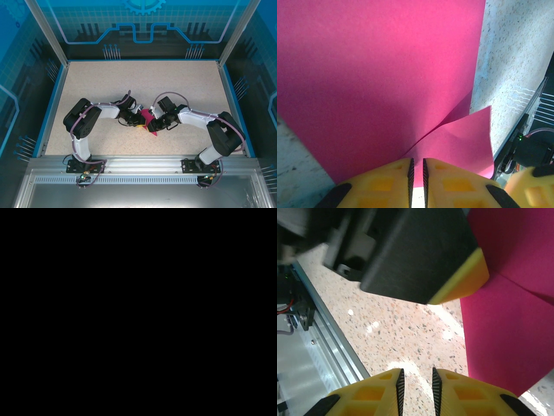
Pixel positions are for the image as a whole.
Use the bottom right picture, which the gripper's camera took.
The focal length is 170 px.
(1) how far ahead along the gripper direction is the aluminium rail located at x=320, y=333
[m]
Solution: The approach-axis offset between the TCP and the aluminium rail located at x=320, y=333 is 0.194 m.
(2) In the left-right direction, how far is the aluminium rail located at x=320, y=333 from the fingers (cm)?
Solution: The side offset from the fingertips to the aluminium rail located at x=320, y=333 works out to 17.9 cm to the left.
